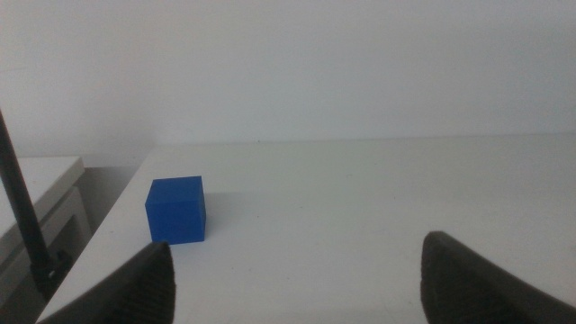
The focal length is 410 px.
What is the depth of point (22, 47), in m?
0.591
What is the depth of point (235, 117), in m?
0.640
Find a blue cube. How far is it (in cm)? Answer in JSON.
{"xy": [176, 210], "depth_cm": 40.1}
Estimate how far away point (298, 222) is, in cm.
45.3
